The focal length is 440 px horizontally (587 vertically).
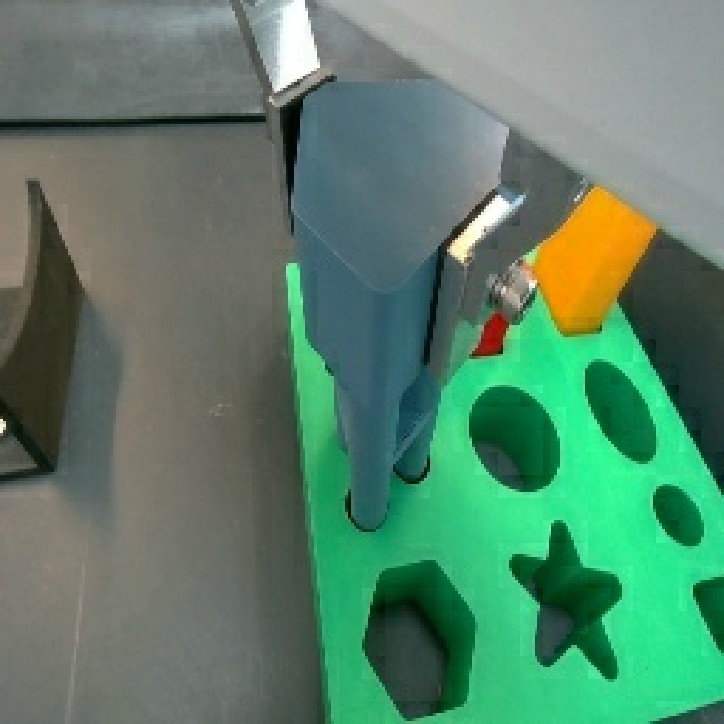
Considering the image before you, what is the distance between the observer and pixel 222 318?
0.336 meters

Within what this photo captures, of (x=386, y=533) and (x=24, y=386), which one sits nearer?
(x=386, y=533)

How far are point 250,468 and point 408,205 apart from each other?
0.199 metres

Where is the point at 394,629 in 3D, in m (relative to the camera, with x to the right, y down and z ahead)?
(0.023, 0.111, 0.243)

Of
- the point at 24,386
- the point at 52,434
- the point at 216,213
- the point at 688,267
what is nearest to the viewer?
the point at 24,386

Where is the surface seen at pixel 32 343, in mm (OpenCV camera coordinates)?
(-186, -8, 253)

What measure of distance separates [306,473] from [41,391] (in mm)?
167

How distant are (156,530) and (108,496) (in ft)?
0.116

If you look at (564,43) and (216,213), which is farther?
(216,213)

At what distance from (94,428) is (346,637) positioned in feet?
0.647

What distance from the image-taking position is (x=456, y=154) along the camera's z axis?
0.127 metres

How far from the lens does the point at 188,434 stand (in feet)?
0.949

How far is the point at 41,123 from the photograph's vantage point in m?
0.425

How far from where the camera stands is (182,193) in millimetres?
397

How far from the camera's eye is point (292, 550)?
0.261 meters

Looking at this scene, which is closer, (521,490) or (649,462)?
(649,462)

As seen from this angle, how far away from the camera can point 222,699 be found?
22.3cm

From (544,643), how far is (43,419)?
0.306 m

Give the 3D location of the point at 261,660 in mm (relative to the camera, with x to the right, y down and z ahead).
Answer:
(-49, 119, 233)

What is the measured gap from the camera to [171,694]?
0.222 m

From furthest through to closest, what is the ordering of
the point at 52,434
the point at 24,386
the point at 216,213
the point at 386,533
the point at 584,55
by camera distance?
the point at 216,213, the point at 52,434, the point at 24,386, the point at 386,533, the point at 584,55

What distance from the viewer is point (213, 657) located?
0.231 m

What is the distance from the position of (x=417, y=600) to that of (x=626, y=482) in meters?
0.128
